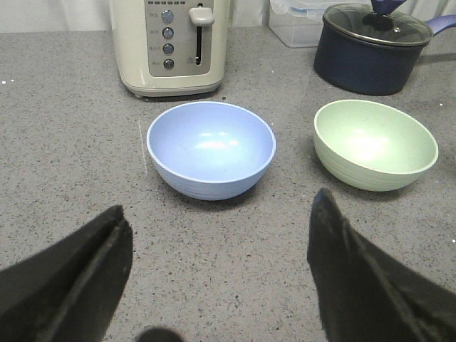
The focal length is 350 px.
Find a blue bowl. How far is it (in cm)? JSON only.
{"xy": [212, 149], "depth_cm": 41.4}
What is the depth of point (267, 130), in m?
0.381
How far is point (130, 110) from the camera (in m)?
0.479
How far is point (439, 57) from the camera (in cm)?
69.4
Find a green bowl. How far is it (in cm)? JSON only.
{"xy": [374, 147], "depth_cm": 44.4}
